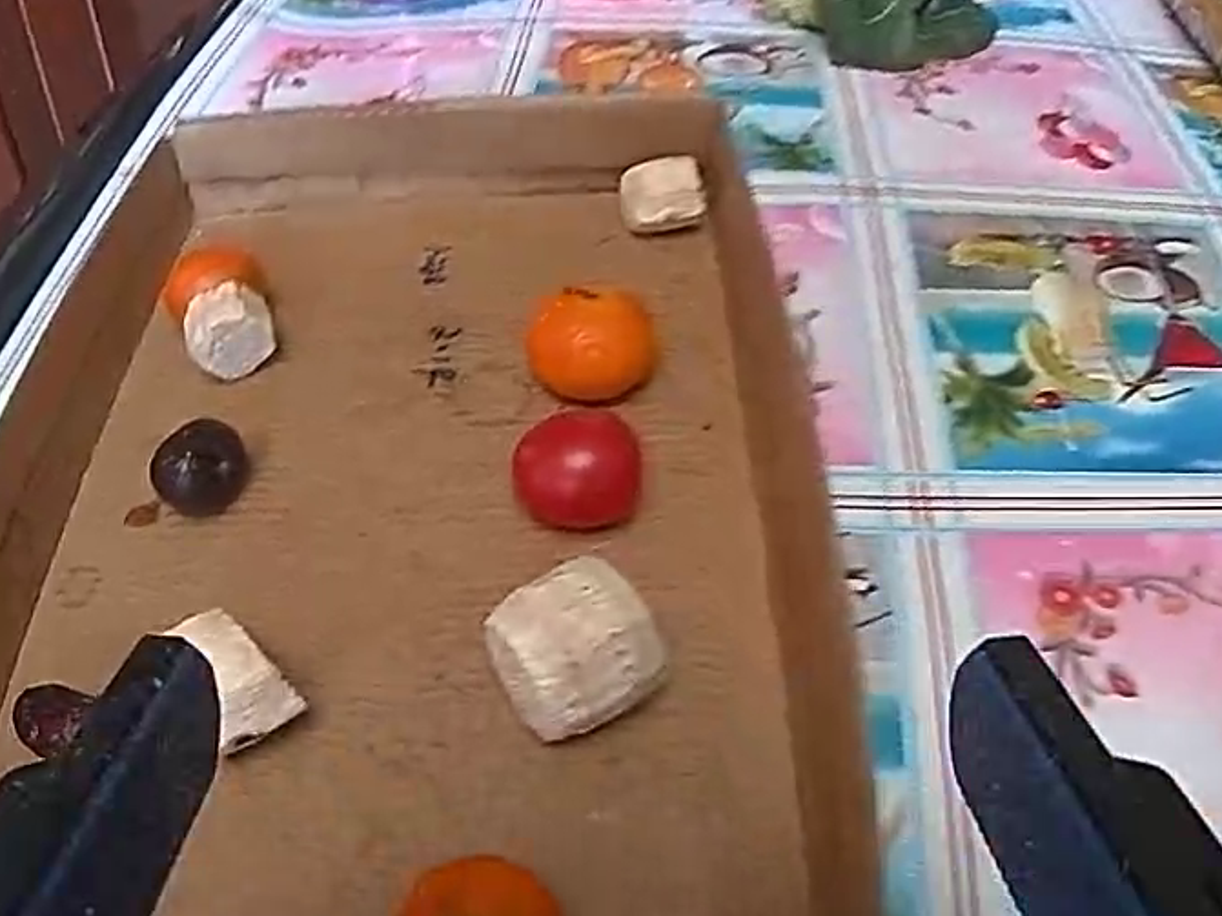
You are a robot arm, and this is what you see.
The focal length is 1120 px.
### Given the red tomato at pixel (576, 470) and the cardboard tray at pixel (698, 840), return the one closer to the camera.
cardboard tray

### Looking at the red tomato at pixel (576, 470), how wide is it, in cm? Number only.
3.1

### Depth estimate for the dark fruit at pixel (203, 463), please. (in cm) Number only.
28.2

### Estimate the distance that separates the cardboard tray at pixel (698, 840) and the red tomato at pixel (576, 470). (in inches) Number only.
3.7

